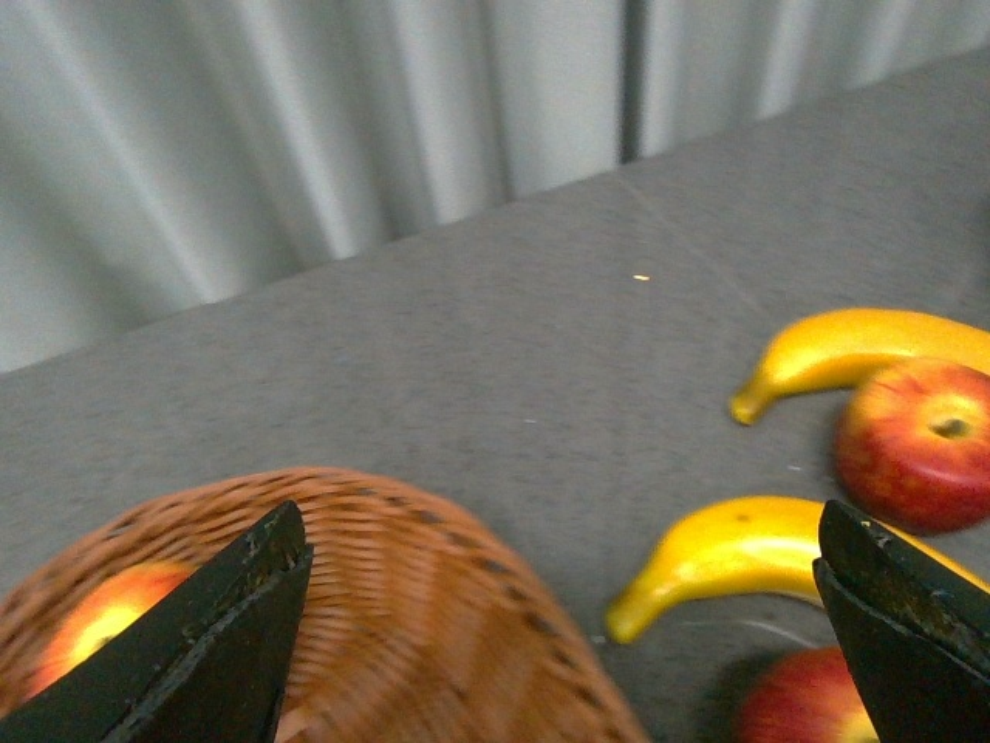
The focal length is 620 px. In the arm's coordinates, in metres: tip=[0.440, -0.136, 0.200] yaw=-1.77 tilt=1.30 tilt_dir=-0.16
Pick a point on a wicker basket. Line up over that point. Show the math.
Wicker basket: at (435, 638)
Spot straight below the gripper: (569, 719)
Offset right in the image ≈ -0.051 m
Offset up in the image ≈ 0.041 m
Image right, in the arm's axes = (cos(yaw), sin(yaw)) = (cos(-1.77), sin(-1.77)) = (-0.198, -0.980)
Image up, in the arm's axes = (-sin(yaw), cos(yaw)) = (0.980, -0.198)
Move = offset right × image right + offset up × image up = -0.051 × (-0.198, -0.980) + 0.041 × (0.980, -0.198) = (0.050, 0.042) m
New position = tip + move = (0.440, -0.136) + (0.050, 0.042) = (0.490, -0.094) m
Length of the move = √(0.050² + 0.042²) = 0.065 m
Lined up before the move (within 0.02 m)? 0.065 ≥ 0.02, so no
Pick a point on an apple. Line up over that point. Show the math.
Apple: at (913, 432)
Spot straight below the gripper: (569, 719)
Offset right in the image ≈ 0.145 m
Offset up in the image ≈ 0.101 m
Image right, in the arm's axes = (cos(yaw), sin(yaw)) = (cos(-1.77), sin(-1.77)) = (-0.198, -0.980)
Image up, in the arm's axes = (-sin(yaw), cos(yaw)) = (0.980, -0.198)
Move = offset right × image right + offset up × image up = 0.145 × (-0.198, -0.980) + 0.101 × (0.980, -0.198) = (0.070, -0.162) m
New position = tip + move = (0.440, -0.136) + (0.070, -0.162) = (0.510, -0.298) m
Length of the move = √(0.070² + (-0.162)²) = 0.176 m
Lined up before the move (within 0.02 m)? 0.176 ≥ 0.02, so no
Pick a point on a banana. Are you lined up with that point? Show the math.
Banana: at (832, 349)
Spot straight below the gripper: (569, 719)
Offset right in the image ≈ 0.146 m
Offset up in the image ≈ 0.174 m
Image right, in the arm's axes = (cos(yaw), sin(yaw)) = (cos(-1.77), sin(-1.77)) = (-0.198, -0.980)
Image up, in the arm's axes = (-sin(yaw), cos(yaw)) = (0.980, -0.198)
Move = offset right × image right + offset up × image up = 0.146 × (-0.198, -0.980) + 0.174 × (0.980, -0.198) = (0.142, -0.178) m
New position = tip + move = (0.440, -0.136) + (0.142, -0.178) = (0.582, -0.314) m
Length of the move = √(0.142² + (-0.178)²) = 0.228 m
Lined up (within 0.02 m)? 0.228 ≥ 0.02, so no
